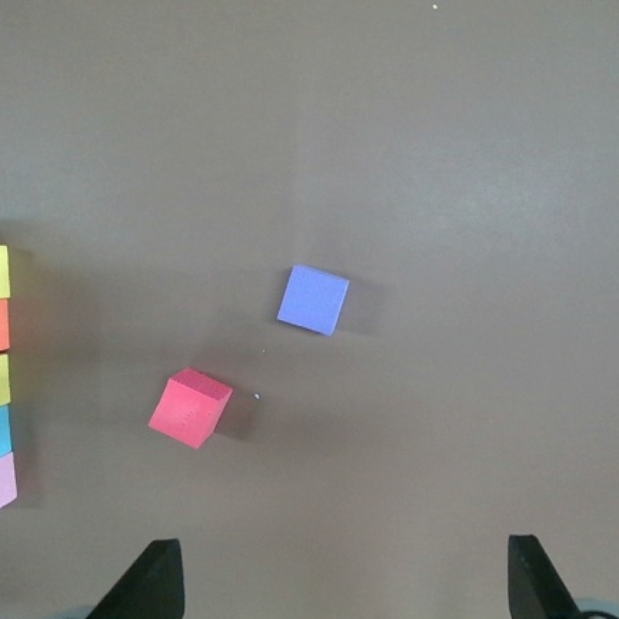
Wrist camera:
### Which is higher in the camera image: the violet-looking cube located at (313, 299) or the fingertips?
the violet-looking cube located at (313, 299)

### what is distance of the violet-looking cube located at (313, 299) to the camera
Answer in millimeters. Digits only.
585

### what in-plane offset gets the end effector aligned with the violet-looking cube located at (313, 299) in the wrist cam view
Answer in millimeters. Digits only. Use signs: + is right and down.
[-57, -59]

